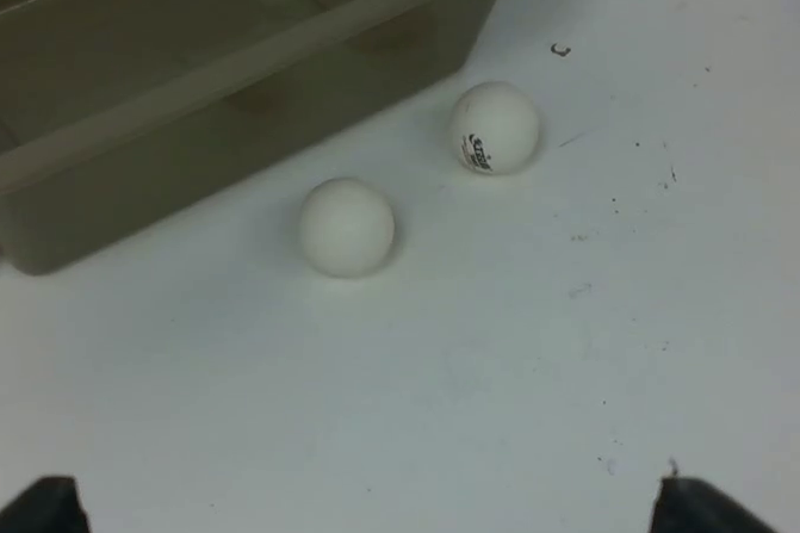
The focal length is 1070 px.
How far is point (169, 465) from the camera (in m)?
0.390
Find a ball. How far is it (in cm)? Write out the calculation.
Pixel: (345, 212)
Edge pixels: (347, 178), (347, 277)
Size in the image = 277 − 178 = 99 px
Real size ≈ 4.0 cm
Depth = focal length × real size ÷ size in the image = 1070 × 4.0 ÷ 99 = 43.2 cm
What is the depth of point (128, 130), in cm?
36.9
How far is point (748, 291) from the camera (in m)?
0.457
